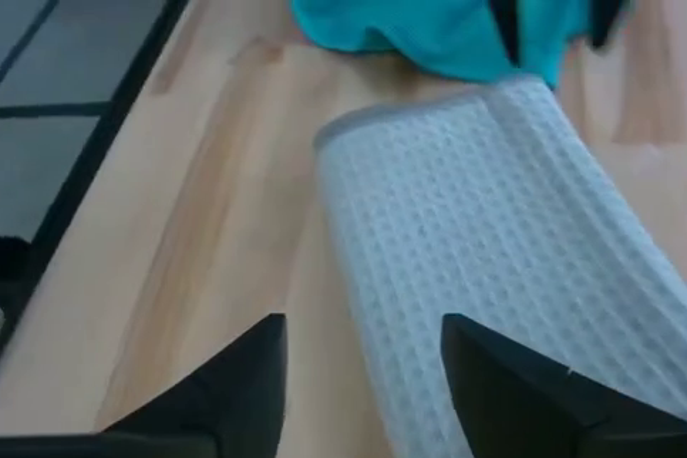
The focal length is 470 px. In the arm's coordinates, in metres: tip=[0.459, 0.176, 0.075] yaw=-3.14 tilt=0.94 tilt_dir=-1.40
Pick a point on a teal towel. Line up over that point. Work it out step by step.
Teal towel: pixel (450, 34)
Going straight down, the gripper lands at: (403, 403)
Error right in the picture ≈ 0.041 m
Error up in the picture ≈ 0.196 m
Picture right, in the arm's axes = (cos(yaw), sin(yaw)) = (cos(-3.14), sin(-3.14)) = (-1.000, -0.002)
Picture up, in the arm's axes = (-sin(yaw), cos(yaw)) = (0.002, -1.000)
Move = error right · picture right + error up · picture up = 0.041 · (-1.000, -0.002) + 0.196 · (0.002, -1.000) = (-0.041, -0.196) m
Target = tip + move = (0.459, 0.176) + (-0.041, -0.196) = (0.418, -0.020) m
Distance to move = √((-0.041)² + (-0.196)²) = 0.200 m
Lined up to begin with (within 0.02 m)? 0.200 ≥ 0.02, so no
